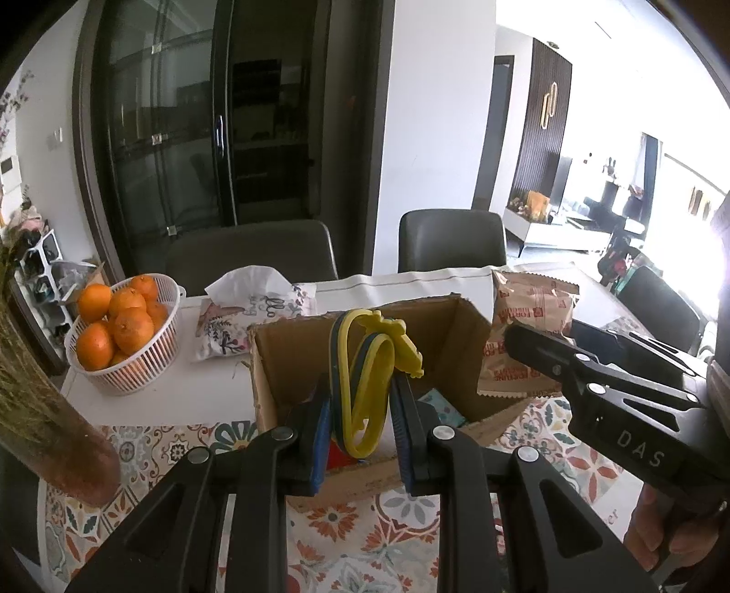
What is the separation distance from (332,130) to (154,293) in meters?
1.26

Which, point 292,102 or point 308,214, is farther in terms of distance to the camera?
point 308,214

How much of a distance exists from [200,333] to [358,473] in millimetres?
342

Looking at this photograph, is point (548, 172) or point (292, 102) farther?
point (548, 172)

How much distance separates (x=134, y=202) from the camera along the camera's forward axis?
103.5cm

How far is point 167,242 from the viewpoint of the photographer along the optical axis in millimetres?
1245

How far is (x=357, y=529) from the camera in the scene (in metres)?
0.23

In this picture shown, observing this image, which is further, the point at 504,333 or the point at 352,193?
the point at 352,193

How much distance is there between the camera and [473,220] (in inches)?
28.26

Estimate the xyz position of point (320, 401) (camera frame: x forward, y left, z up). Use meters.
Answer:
(0.096, 0.015, -0.032)

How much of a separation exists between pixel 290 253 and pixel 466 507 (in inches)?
21.79

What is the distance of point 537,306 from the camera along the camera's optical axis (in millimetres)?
134

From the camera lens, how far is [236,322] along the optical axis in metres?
0.39

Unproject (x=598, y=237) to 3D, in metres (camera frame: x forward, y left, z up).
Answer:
(2.529, -3.012, 0.923)

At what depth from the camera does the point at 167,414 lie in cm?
31.1

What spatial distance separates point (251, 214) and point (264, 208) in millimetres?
97

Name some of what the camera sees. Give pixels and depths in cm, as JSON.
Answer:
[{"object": "soft tissue pack", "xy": [251, 315], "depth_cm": 39.9}, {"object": "open cardboard box", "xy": [292, 338], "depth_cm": 26.7}, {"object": "biscuit packet", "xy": [529, 319], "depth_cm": 13.1}]

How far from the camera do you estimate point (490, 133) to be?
7.844 feet
